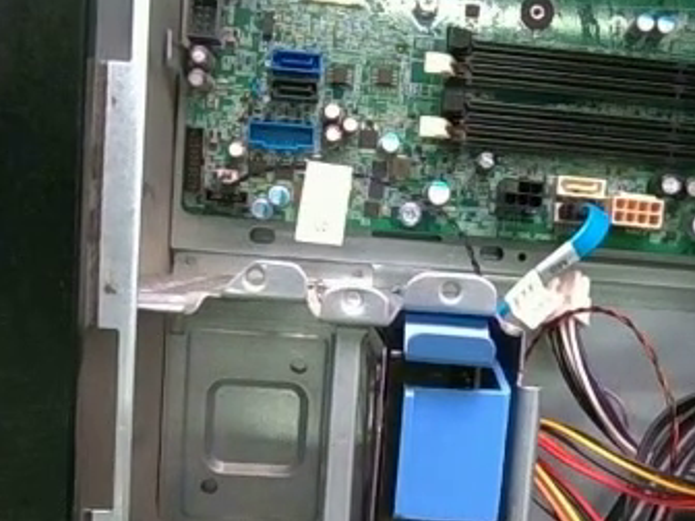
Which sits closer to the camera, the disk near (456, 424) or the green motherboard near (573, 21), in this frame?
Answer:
In the depth comparison of the disk near (456, 424) and the green motherboard near (573, 21), the closer one is the disk.
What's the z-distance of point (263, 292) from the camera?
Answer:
The image puts point (263, 292) at a depth of 15.0 centimetres.
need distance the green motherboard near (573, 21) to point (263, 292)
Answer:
Measured point to point, the green motherboard near (573, 21) and point (263, 292) are 19.1 centimetres apart.
